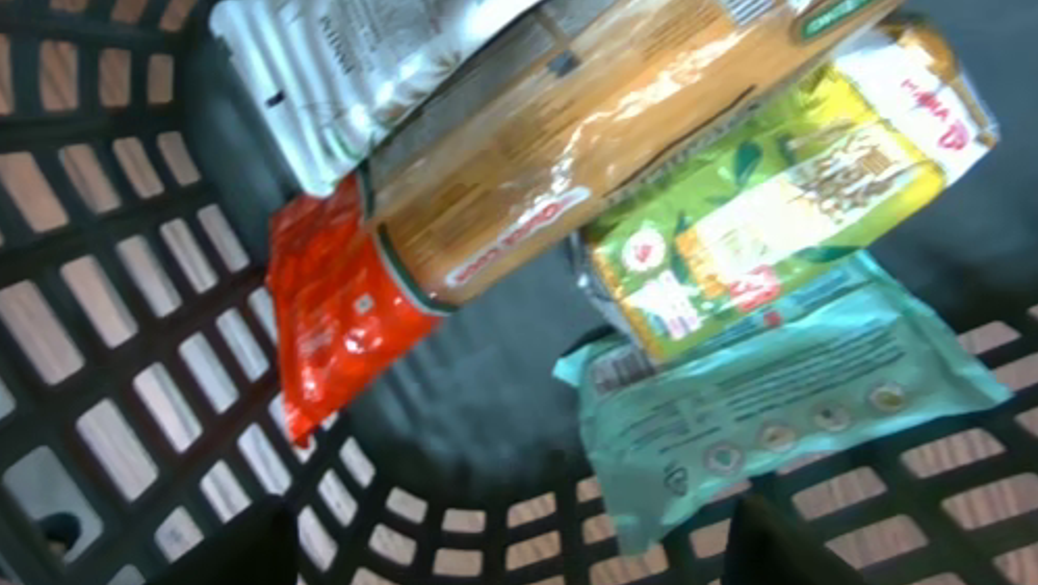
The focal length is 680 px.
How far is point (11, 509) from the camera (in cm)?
14.5
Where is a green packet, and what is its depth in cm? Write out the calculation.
Position in the image: (822, 377)
Opposite edges: (589, 458), (935, 315)
Size in the image = sqrt((935 - 589)**2 + (458 - 315)**2) = 374 px
True size ~ 13.1 cm
Depth = focal length * true size / size in the image = 680 * 13.1 / 374 = 23.8 cm
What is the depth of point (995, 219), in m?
0.262
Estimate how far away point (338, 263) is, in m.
0.225
